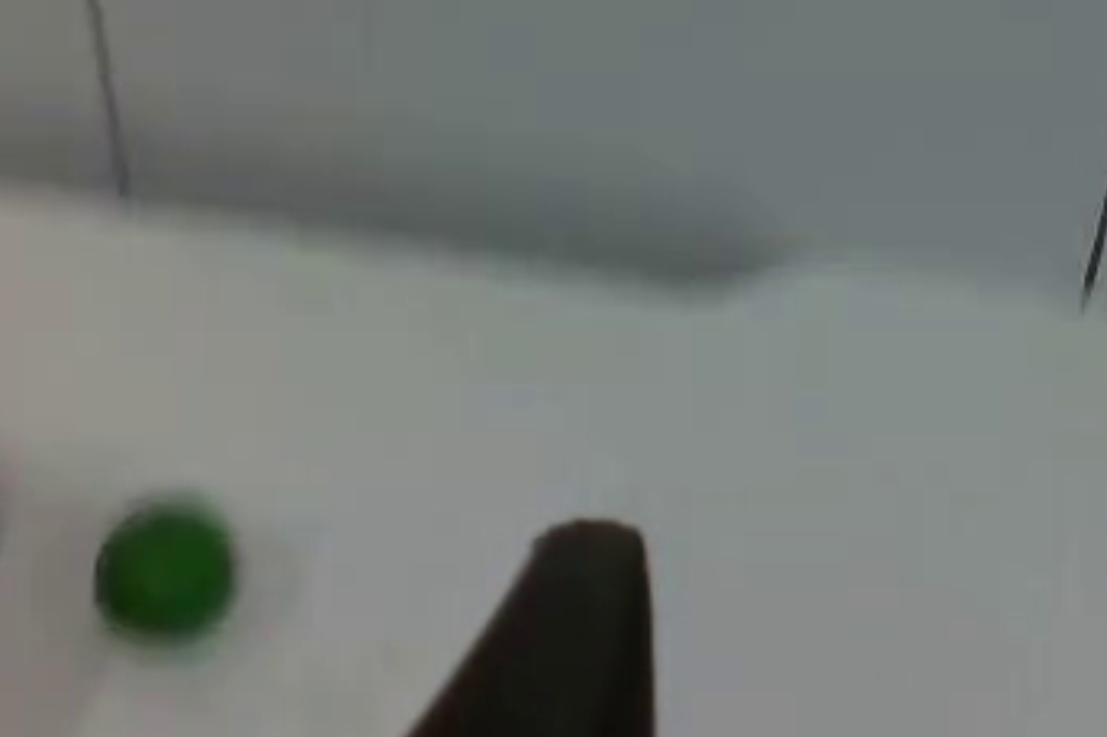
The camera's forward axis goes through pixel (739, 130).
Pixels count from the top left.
Using a camera-centered coordinate system with x right, y down, z forward, where is the green ball, in m? -> (-0.183, 0.138, 0.622)
